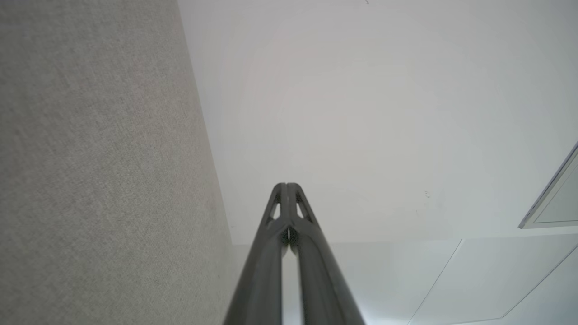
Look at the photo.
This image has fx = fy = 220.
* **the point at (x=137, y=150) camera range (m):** 0.209
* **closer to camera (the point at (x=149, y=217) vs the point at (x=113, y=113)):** point at (x=113, y=113)
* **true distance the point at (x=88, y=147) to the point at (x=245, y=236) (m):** 0.702
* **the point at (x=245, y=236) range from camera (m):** 0.793
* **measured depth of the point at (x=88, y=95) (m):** 0.159
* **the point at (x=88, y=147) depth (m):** 0.158
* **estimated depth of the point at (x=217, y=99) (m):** 0.536
